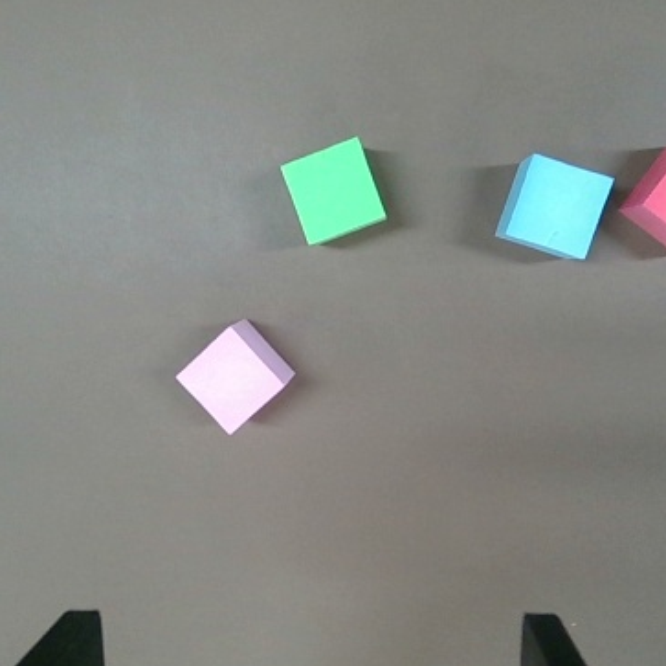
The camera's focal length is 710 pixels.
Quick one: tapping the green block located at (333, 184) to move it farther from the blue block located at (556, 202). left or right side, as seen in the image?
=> Right.
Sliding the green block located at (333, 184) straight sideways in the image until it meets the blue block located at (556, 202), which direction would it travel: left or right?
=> Right.
